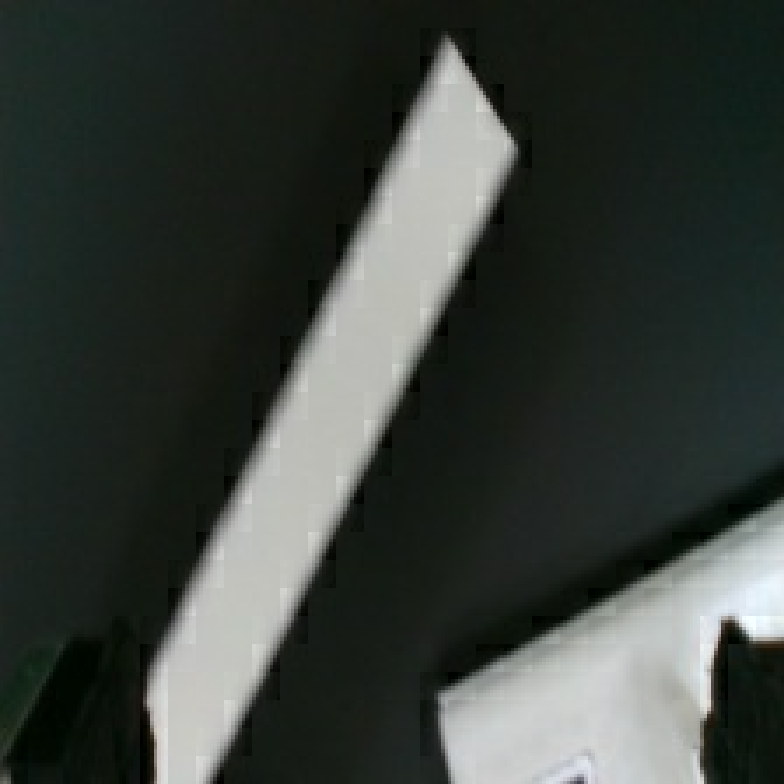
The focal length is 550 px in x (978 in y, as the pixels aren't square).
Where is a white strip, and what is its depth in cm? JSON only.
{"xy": [208, 673], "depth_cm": 17.7}
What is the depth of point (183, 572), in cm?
17.8
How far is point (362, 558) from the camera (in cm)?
17.4
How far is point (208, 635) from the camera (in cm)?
17.7
